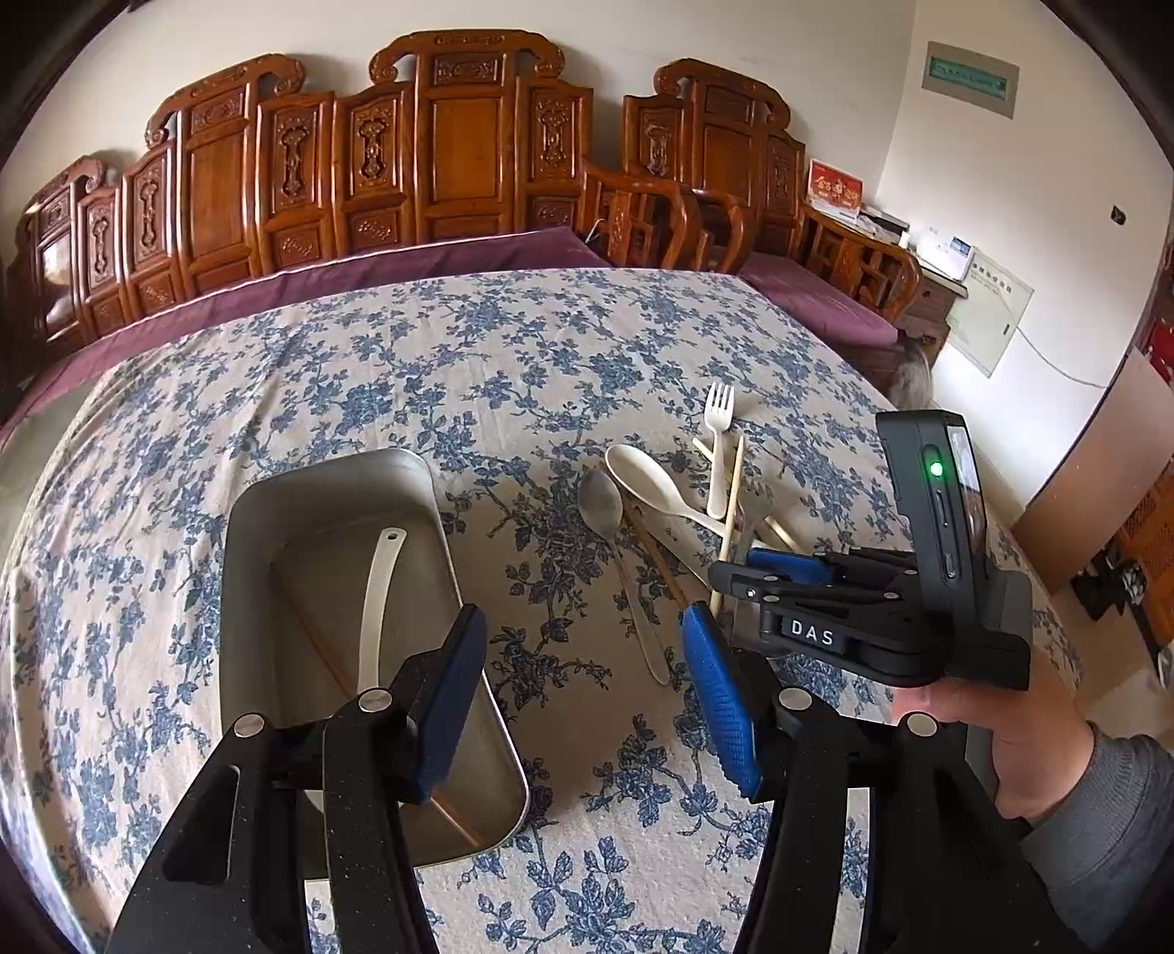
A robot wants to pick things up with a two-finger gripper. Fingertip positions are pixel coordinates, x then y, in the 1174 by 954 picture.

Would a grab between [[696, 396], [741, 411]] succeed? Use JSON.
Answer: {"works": true}

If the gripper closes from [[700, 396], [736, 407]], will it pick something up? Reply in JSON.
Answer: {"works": true}

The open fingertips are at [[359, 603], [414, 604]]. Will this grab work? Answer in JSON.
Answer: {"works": true}

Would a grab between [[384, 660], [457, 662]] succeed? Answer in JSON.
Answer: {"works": false, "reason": "finger_hits_object"}

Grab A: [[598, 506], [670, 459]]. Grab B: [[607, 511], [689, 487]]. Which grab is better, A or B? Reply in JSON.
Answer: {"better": "A", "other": "slips"}

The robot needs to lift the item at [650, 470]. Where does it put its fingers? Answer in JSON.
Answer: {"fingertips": [[597, 498], [655, 454]]}

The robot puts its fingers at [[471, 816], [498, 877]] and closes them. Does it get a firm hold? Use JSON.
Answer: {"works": true}

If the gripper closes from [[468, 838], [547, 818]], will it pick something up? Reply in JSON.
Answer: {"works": false, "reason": "finger_hits_object"}

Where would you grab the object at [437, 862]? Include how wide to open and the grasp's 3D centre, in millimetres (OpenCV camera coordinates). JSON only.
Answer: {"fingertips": [[466, 820], [508, 872]], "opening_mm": 28, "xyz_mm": [-40, 138, 138]}

